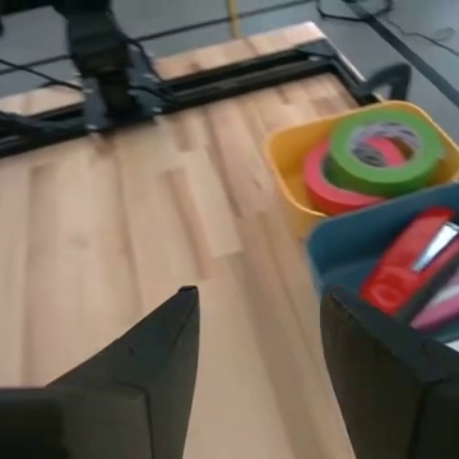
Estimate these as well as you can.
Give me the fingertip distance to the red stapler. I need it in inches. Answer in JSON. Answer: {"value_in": 13.5}
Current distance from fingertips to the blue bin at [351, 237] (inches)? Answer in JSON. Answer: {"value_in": 14.1}
